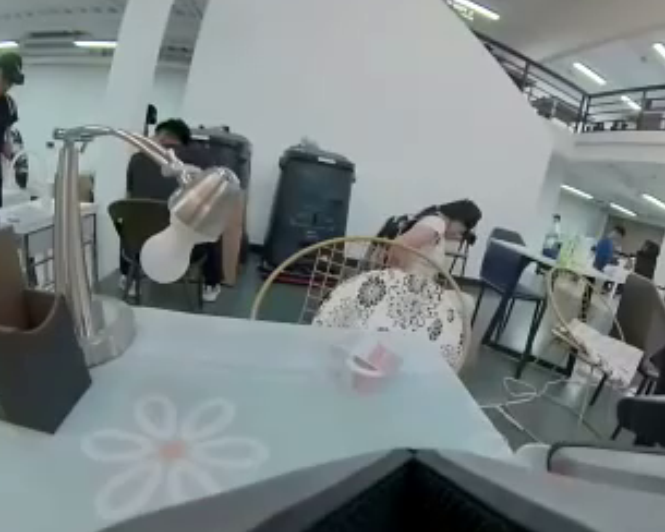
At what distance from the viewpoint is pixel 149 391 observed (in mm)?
322

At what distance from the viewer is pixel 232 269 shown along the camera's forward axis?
225.0cm

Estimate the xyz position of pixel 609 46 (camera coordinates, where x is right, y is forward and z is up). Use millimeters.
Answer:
(4135, 3533, 3639)

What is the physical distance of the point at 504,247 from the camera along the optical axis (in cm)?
185.0

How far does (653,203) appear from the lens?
3687 mm

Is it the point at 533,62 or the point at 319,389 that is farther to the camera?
the point at 533,62

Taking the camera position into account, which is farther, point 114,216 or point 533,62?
point 533,62

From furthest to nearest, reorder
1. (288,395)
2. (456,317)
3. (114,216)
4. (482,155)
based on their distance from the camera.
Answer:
(482,155) → (114,216) → (456,317) → (288,395)

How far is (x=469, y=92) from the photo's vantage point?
9.490 ft

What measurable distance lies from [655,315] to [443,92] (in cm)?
270.5

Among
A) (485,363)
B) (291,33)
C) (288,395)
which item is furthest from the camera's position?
(291,33)

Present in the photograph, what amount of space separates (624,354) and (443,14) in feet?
10.98

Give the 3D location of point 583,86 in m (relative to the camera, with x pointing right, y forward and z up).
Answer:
(4.112, 4.249, 3.231)

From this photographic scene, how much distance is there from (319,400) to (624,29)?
5948 millimetres

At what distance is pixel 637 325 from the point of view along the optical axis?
1067 millimetres

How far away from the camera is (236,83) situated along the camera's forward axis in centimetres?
271.4

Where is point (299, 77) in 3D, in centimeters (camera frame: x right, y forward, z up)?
(-33.2, 273.7, 164.2)

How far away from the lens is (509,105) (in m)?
2.96

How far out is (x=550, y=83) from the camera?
13.193 ft

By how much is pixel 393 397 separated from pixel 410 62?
3244 millimetres

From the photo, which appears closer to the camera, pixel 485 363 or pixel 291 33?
pixel 485 363

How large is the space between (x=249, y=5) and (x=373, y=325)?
10.268 ft

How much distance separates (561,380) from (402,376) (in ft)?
6.26
